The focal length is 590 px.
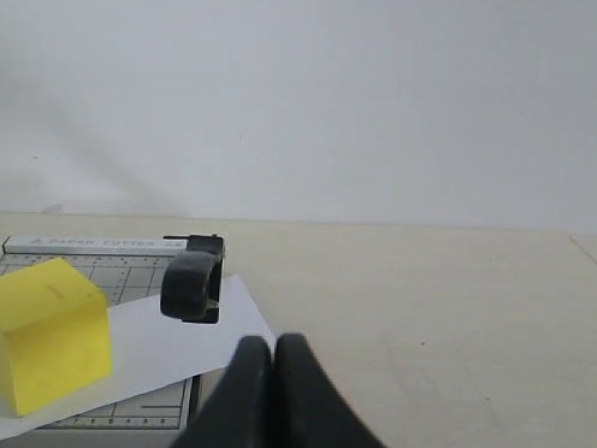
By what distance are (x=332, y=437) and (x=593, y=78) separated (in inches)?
24.63

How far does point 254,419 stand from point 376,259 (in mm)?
534

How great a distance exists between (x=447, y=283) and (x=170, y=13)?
0.368m

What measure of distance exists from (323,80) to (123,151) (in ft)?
0.732

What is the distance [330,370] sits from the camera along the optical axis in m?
0.453

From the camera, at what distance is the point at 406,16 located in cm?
57.0

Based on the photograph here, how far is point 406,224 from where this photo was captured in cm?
68.2

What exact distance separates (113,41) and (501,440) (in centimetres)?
47.7

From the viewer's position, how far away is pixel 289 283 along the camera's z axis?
1.834ft

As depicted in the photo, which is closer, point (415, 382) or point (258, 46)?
point (415, 382)

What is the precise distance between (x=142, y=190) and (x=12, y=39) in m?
0.194

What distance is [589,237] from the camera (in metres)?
0.691

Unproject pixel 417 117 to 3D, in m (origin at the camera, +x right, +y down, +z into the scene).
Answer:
(0.122, -0.110, 0.619)

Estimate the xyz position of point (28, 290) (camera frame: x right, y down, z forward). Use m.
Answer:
(-0.162, 0.040, 0.353)

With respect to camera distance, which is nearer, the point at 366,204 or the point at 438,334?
the point at 438,334

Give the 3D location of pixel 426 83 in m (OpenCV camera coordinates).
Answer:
(0.129, -0.141, 0.602)

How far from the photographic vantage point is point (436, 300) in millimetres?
550

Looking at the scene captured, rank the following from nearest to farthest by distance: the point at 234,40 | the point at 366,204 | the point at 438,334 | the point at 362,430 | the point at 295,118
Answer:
the point at 362,430
the point at 438,334
the point at 234,40
the point at 295,118
the point at 366,204

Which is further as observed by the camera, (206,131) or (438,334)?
(206,131)

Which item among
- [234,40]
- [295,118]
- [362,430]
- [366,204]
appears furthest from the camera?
[366,204]

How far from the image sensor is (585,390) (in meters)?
0.454

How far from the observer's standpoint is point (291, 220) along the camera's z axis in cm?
67.3

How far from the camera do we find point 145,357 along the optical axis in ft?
1.287
